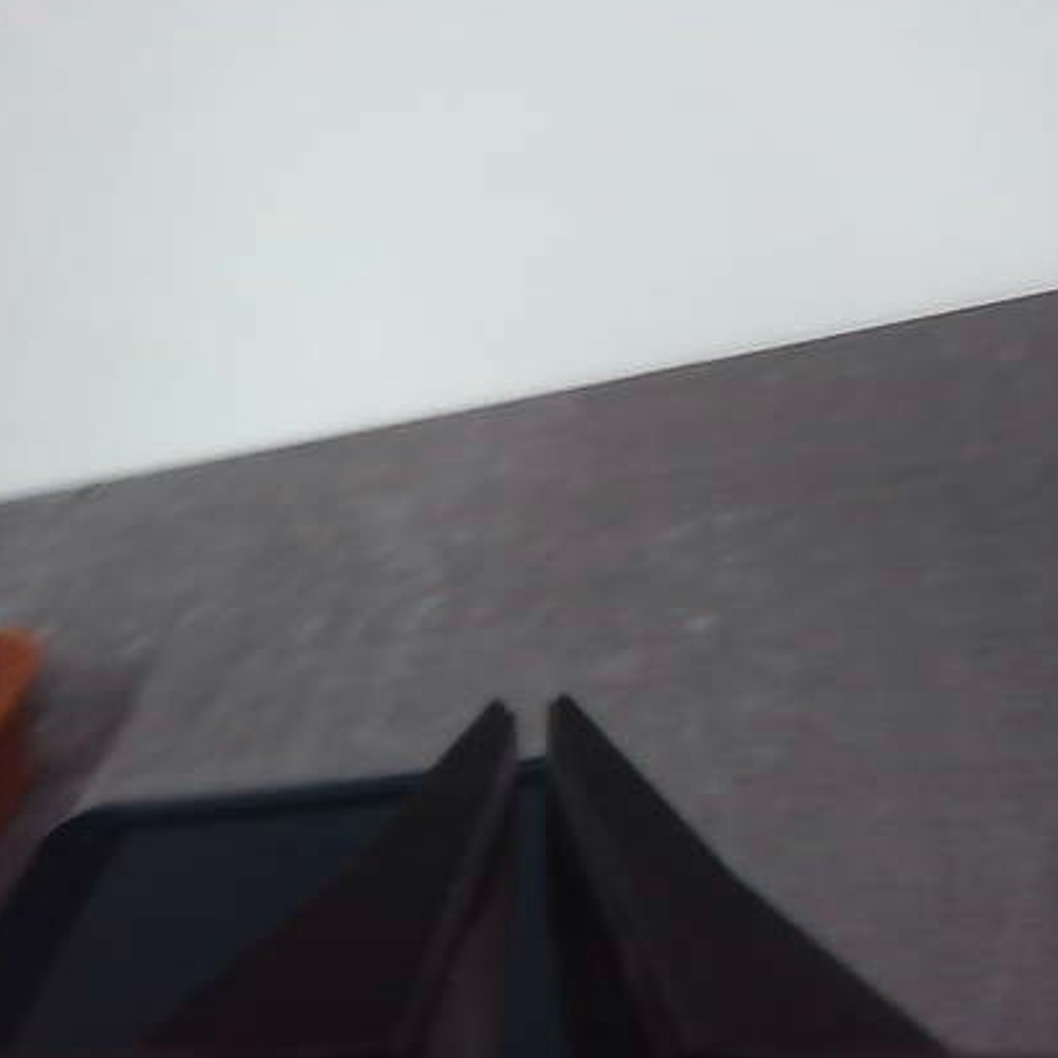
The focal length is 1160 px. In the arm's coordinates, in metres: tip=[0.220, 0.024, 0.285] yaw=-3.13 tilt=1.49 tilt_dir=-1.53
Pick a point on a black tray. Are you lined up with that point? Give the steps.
Black tray: at (192, 904)
Where the gripper would land if it went straight down: below the image
Offset right in the image ≈ -0.220 m
Offset up in the image ≈ 0.257 m
Image right, in the arm's axes = (cos(yaw), sin(yaw)) = (cos(-3.13), sin(-3.13)) = (-1.000, -0.012)
Image up, in the arm's axes = (-sin(yaw), cos(yaw)) = (0.012, -1.000)
Move = offset right · image right + offset up · image up = -0.220 · (-1.000, -0.012) + 0.257 · (0.012, -1.000) = (0.223, -0.254) m
Target = tip + move = (0.220, 0.024) + (0.223, -0.254) = (0.443, -0.230) m
Distance to move = √(0.223² + (-0.254)²) = 0.338 m
Lined up (within 0.02 m)? 0.338 ≥ 0.02, so no
